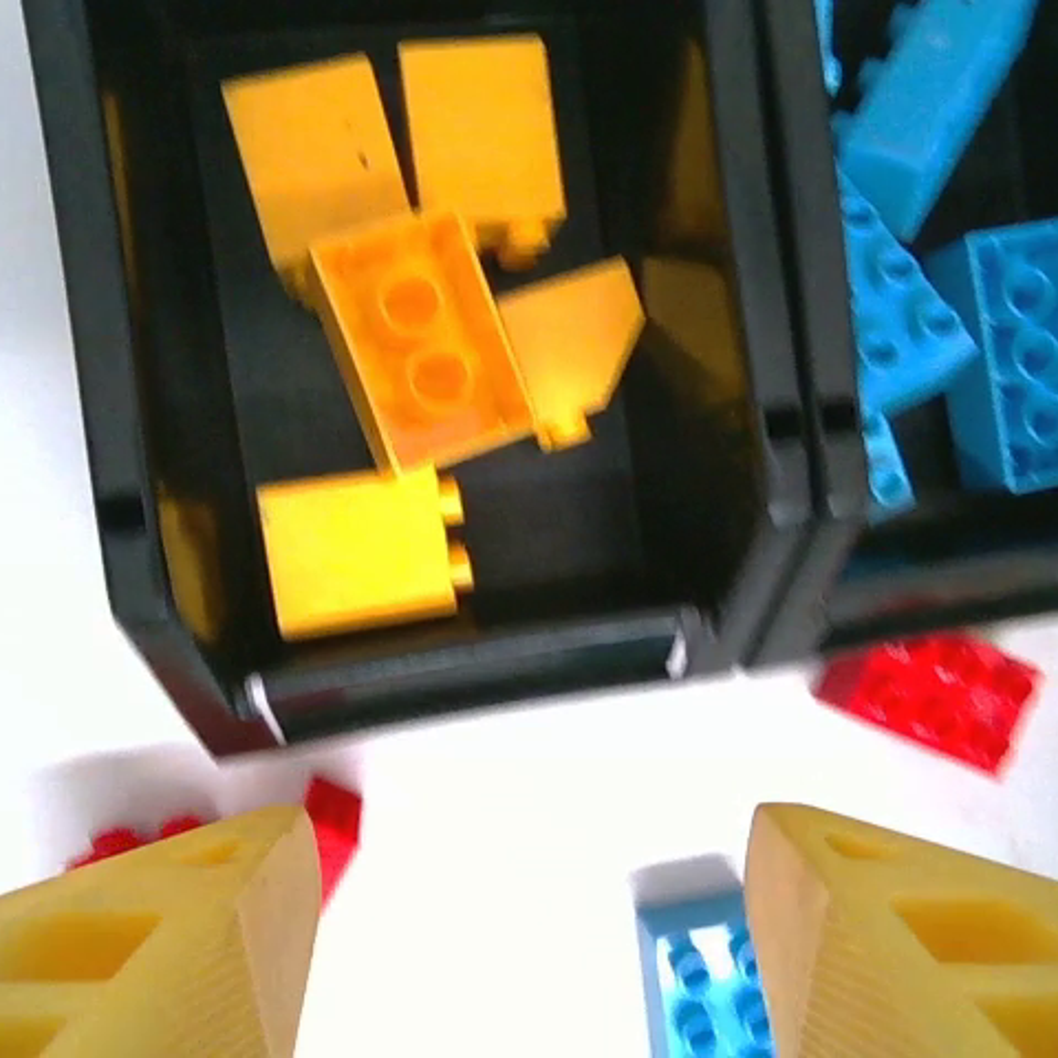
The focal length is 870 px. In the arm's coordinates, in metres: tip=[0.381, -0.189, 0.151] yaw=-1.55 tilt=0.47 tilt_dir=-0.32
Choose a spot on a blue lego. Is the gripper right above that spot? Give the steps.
Blue lego: pixel (1032, 406)
Spot straight below the gripper: (458, 687)
Gap right in the image ≈ 0.148 m
Gap up in the image ≈ 0.063 m
Image right, in the arm's axes = (cos(yaw), sin(yaw)) = (cos(-1.55), sin(-1.55)) = (0.021, -1.000)
Image up, in the arm's axes = (-sin(yaw), cos(yaw)) = (1.000, 0.021)
Move = gap right · image right + gap up · image up = 0.148 · (0.021, -1.000) + 0.063 · (1.000, 0.021) = (0.066, -0.147) m
New position = tip + move = (0.381, -0.189) + (0.066, -0.147) = (0.447, -0.336) m
Distance to move = √(0.066² + (-0.147)²) = 0.161 m
Lined up (within 0.02 m)? 0.161 ≥ 0.02, so no
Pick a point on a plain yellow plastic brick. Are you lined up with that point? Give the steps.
Plain yellow plastic brick: pixel (411, 320)
Spot straight below the gripper: (458, 687)
Gap right in the image ≈ -0.009 m
Gap up in the image ≈ 0.076 m
Image right, in the arm's axes = (cos(yaw), sin(yaw)) = (cos(-1.55), sin(-1.55)) = (0.021, -1.000)
Image up, in the arm's axes = (-sin(yaw), cos(yaw)) = (1.000, 0.021)
Move = gap right · image right + gap up · image up = -0.009 · (0.021, -1.000) + 0.076 · (1.000, 0.021) = (0.076, 0.011) m
New position = tip + move = (0.381, -0.189) + (0.076, 0.011) = (0.457, -0.178) m
Distance to move = √(0.076² + 0.011²) = 0.077 m
Lined up (within 0.02 m)? 0.077 ≥ 0.02, so no
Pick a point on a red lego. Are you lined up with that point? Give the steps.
Red lego: pixel (944, 693)
Spot straight below the gripper: (458, 687)
Gap right in the image ≈ 0.128 m
Gap up in the image ≈ -0.011 m
Image right, in the arm's axes = (cos(yaw), sin(yaw)) = (cos(-1.55), sin(-1.55)) = (0.021, -1.000)
Image up, in the arm's axes = (-sin(yaw), cos(yaw)) = (1.000, 0.021)
Move = gap right · image right + gap up · image up = 0.128 · (0.021, -1.000) + (-0.011) · (1.000, 0.021) = (-0.008, -0.128) m
New position = tip + move = (0.381, -0.189) + (-0.008, -0.128) = (0.373, -0.317) m
Distance to move = √((-0.008)² + (-0.128)²) = 0.128 m
Lined up (within 0.02 m)? 0.128 ≥ 0.02, so no
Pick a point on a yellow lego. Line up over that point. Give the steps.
Yellow lego: pixel (483, 142)
Spot straight below the gripper: (458, 687)
Gap right in the image ≈ 0.007 m
Gap up in the image ≈ 0.119 m
Image right, in the arm's axes = (cos(yaw), sin(yaw)) = (cos(-1.55), sin(-1.55)) = (0.021, -1.000)
Image up, in the arm's axes = (-sin(yaw), cos(yaw)) = (1.000, 0.021)
Move = gap right · image right + gap up · image up = 0.007 · (0.021, -1.000) + 0.119 · (1.000, 0.021) = (0.119, -0.005) m
New position = tip + move = (0.381, -0.189) + (0.119, -0.005) = (0.500, -0.194) m
Distance to move = √(0.119² + (-0.005)²) = 0.119 m
Lined up before moving (within 0.02 m)? 0.119 ≥ 0.02, so no
